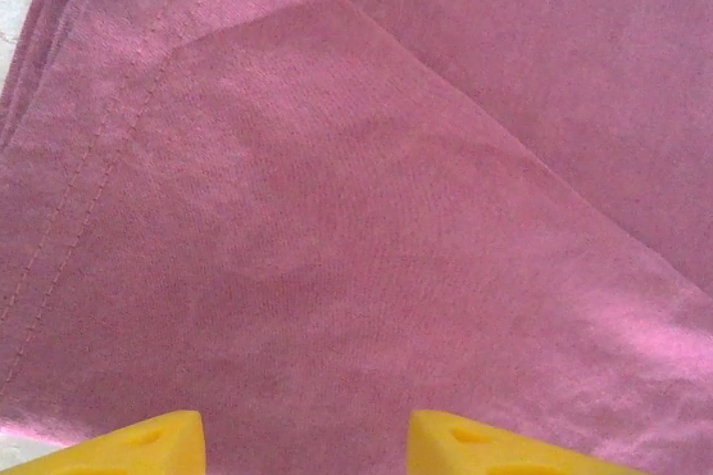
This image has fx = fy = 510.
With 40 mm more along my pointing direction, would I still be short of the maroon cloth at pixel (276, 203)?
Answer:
yes
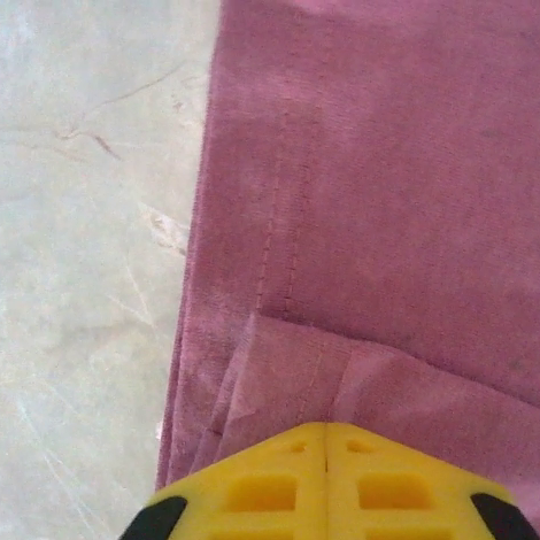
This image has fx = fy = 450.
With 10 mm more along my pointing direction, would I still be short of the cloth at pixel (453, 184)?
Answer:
yes
